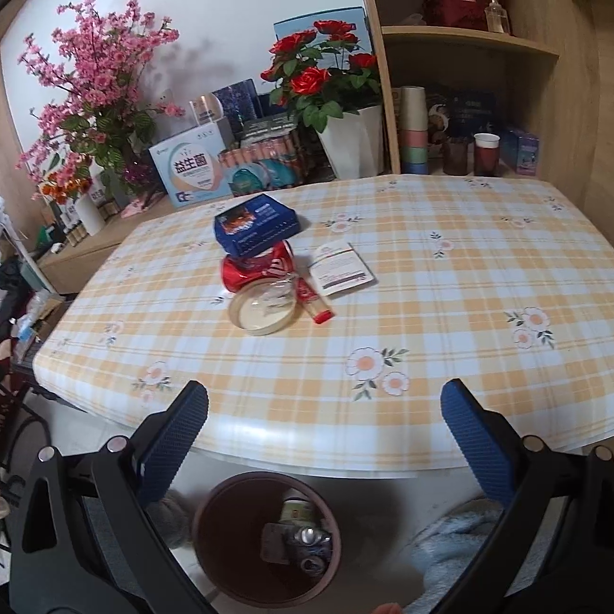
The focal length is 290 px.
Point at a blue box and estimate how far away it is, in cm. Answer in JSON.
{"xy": [276, 222], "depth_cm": 46.6}
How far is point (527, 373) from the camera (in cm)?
24.0
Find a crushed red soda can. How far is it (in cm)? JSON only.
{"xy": [239, 271], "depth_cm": 36.3}
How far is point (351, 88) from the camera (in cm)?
49.8
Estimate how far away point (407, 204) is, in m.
0.509
